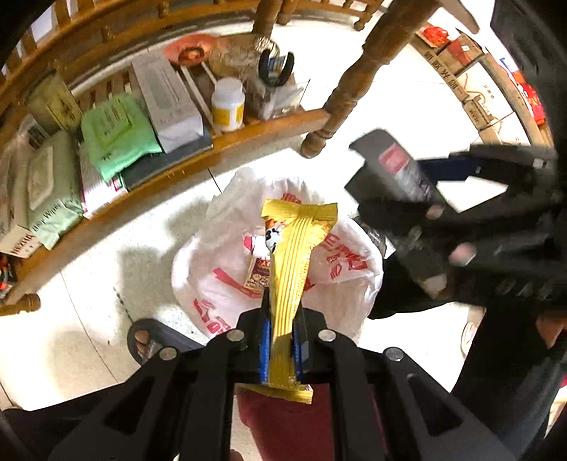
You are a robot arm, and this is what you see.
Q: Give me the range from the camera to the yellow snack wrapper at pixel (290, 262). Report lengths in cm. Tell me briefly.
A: Close to 9.0 cm.
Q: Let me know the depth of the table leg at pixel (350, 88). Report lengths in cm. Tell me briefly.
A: About 30.3 cm from the camera.
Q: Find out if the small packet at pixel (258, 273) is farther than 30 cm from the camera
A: yes
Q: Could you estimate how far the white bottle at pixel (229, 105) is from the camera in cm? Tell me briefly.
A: Roughly 26.0 cm.
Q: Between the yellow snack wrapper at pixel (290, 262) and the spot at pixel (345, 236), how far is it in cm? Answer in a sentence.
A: That's roughly 22.8 cm.
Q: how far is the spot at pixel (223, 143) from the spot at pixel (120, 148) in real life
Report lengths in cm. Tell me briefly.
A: Estimated: 16.2 cm.
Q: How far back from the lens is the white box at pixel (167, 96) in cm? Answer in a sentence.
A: I'd estimate 23.6 cm.
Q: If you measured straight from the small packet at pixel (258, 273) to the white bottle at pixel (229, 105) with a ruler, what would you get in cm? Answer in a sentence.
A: It comes to 31.1 cm.
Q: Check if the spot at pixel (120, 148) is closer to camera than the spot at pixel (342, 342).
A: no
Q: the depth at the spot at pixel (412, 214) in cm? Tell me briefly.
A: 8.1 cm, roughly.
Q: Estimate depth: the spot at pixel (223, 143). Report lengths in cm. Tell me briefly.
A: Roughly 31.4 cm from the viewpoint.
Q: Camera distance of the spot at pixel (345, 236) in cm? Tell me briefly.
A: Close to 30.1 cm.
